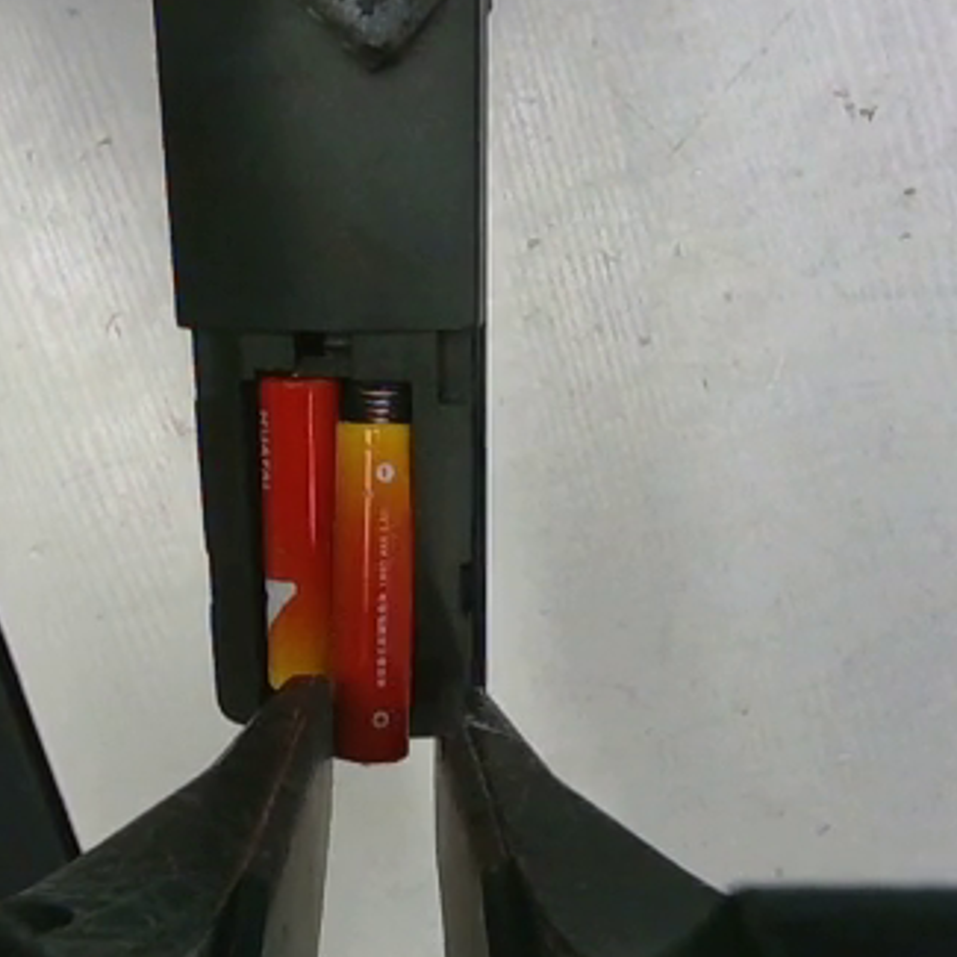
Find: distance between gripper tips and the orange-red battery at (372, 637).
My estimate: 1.0 cm.
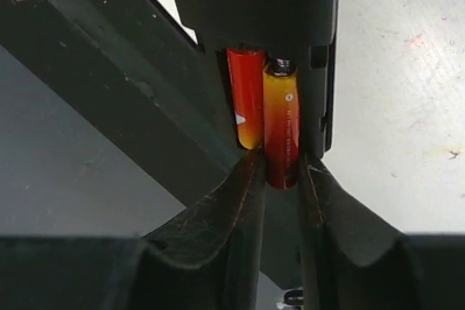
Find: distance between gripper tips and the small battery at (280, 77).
My estimate: 4.0 cm.
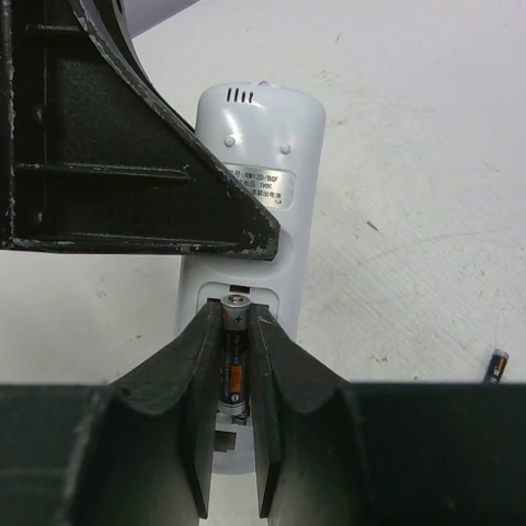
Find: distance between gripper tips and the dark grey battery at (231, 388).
My estimate: 2.4 cm.
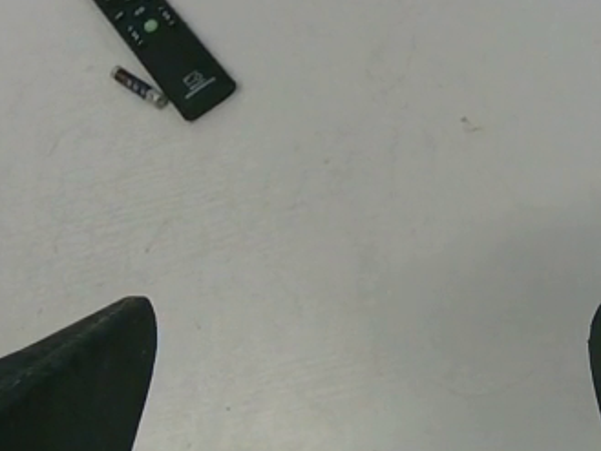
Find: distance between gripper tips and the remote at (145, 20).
My estimate: 38.7 cm.
